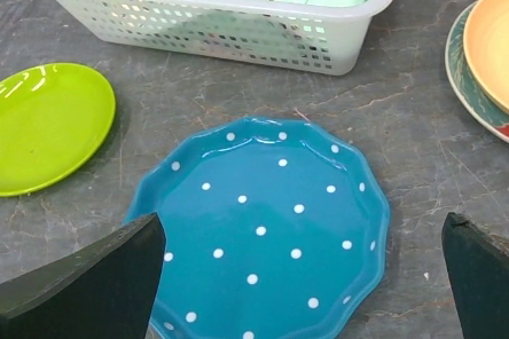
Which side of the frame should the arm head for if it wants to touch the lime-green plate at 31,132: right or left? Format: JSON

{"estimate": "left"}

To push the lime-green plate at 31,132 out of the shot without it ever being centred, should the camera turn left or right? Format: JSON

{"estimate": "right"}

